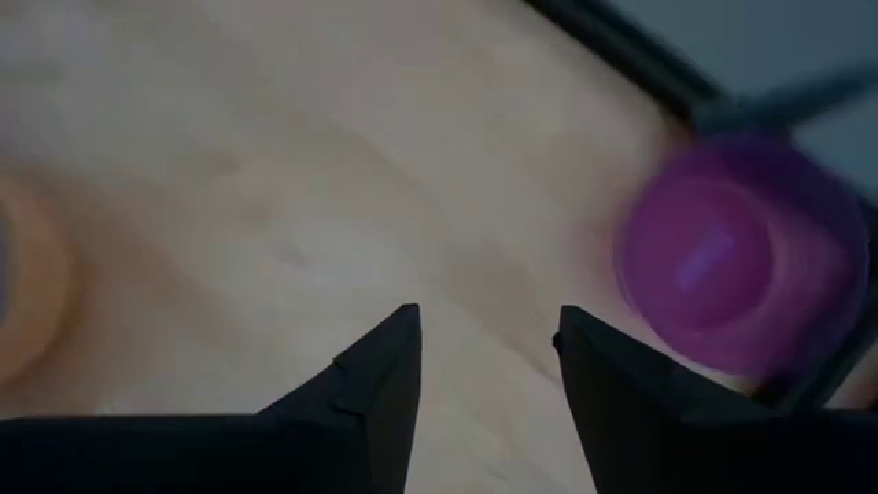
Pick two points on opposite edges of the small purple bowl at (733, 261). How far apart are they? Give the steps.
Physical size ≈ 13.4 cm
Edges: (646, 185), (847, 331)
Apparent size = √((847 − 646)² + (331 − 185)²) = 248 px
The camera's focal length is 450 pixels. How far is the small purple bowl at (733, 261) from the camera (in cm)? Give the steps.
Distance = focal length × physical size ÷ apparent size = 450 × 13.4 ÷ 248 = 24.3 cm
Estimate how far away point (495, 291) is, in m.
0.267
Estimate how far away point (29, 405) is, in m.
0.271
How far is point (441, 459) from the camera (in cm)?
26.3
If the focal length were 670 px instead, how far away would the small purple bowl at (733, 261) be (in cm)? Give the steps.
Distance = focal length × physical size ÷ apparent size = 670 × 13.4 ÷ 248 = 36.2 cm
